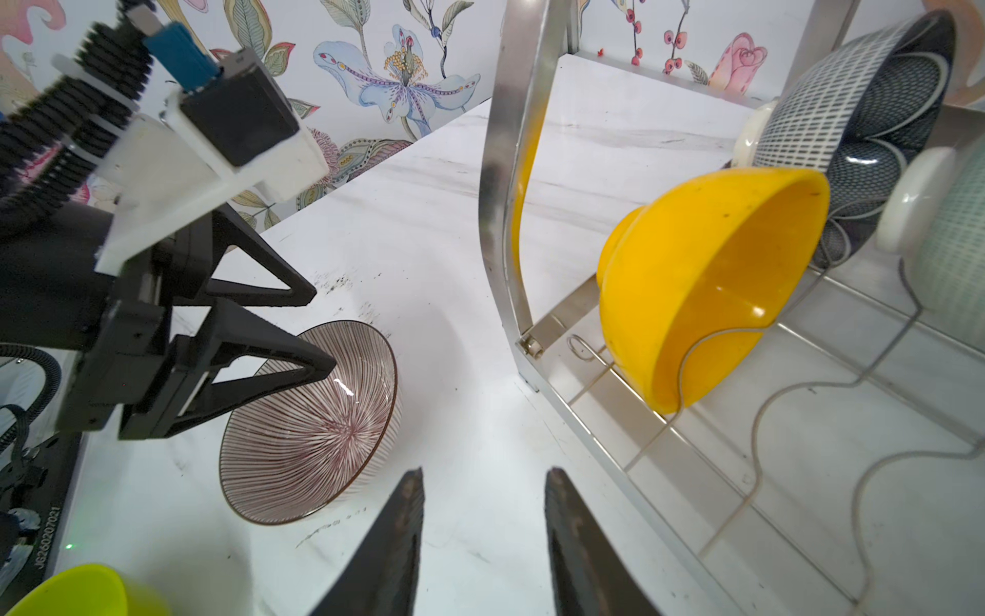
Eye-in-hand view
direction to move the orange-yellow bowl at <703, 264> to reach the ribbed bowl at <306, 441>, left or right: left
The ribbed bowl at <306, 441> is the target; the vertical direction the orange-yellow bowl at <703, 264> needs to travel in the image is down.
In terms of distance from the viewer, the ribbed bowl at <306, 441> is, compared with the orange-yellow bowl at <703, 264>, farther.
